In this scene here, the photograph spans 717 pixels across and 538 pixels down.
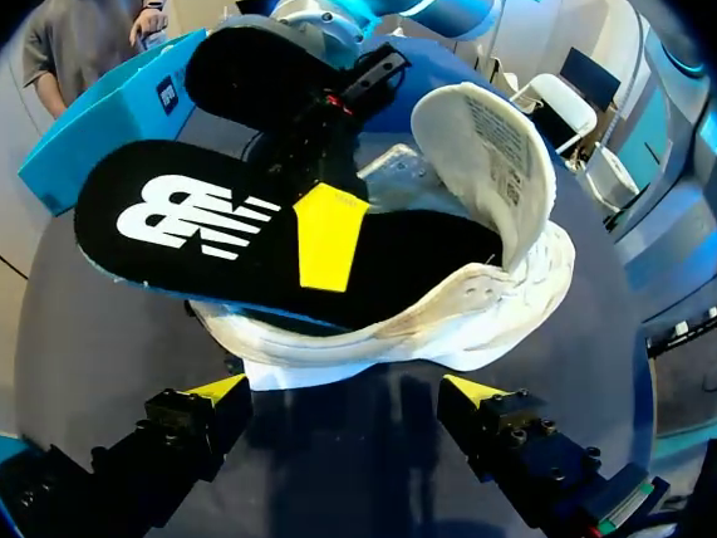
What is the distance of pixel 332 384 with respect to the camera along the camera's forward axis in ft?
0.568

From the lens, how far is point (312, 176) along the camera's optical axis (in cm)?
10.0

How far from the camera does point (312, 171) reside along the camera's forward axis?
10.2 cm

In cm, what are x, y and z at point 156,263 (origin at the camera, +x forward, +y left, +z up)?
(6.2, 6.0, 0.2)

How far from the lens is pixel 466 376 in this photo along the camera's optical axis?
179 millimetres

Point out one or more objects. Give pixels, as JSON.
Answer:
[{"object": "white shoe", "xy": [474, 298]}]

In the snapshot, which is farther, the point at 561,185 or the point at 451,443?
the point at 561,185

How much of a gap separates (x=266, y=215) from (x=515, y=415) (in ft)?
0.362

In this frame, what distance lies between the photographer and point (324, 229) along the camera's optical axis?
0.324 feet

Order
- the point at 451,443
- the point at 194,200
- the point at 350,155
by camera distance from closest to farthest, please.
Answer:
1. the point at 194,200
2. the point at 350,155
3. the point at 451,443

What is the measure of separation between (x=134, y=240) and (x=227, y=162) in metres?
0.045

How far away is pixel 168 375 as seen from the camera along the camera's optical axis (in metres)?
0.162

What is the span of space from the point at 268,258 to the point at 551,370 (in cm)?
24.8

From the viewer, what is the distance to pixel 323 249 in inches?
3.94

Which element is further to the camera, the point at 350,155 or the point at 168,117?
the point at 168,117

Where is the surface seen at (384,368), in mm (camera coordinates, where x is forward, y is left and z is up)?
(181, -19, -71)

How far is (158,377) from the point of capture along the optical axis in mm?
159

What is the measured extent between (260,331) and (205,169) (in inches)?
2.65
